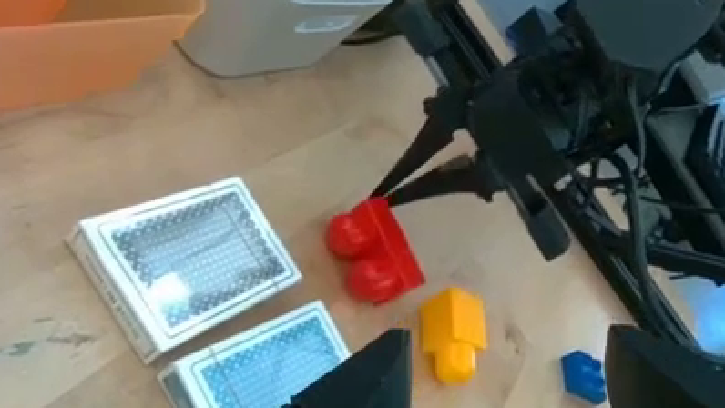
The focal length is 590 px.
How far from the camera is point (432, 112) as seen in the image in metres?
0.353

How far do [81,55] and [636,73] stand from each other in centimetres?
25.0

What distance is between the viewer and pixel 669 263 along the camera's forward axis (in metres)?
0.590

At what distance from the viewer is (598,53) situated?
277 millimetres

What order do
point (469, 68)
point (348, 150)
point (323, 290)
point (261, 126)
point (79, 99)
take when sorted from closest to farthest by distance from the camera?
point (79, 99)
point (323, 290)
point (261, 126)
point (348, 150)
point (469, 68)

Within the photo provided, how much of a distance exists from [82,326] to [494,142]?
211 mm

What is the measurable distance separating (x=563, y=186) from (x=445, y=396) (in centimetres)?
33.6

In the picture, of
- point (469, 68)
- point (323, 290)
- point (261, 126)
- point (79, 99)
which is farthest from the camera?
point (469, 68)

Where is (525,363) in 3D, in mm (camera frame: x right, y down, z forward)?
(131, 128, 453)

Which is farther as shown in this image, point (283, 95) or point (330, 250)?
point (283, 95)

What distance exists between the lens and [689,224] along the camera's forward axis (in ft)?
2.819

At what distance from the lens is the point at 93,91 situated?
12.74 inches

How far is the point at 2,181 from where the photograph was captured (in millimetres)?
276

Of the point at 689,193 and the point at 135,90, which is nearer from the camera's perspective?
the point at 135,90

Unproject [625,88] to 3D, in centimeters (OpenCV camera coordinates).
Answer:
(13.5, -6.0, 29.1)

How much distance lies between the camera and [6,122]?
29.1cm

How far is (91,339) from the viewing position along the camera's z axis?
263 millimetres

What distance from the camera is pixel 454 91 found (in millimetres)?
351

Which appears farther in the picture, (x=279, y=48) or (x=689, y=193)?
(x=689, y=193)

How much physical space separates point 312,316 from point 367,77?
0.255 m

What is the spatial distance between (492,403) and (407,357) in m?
0.340

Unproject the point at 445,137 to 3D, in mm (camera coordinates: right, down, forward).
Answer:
(50, -40, 353)

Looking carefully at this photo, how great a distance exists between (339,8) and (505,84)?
11.9 centimetres
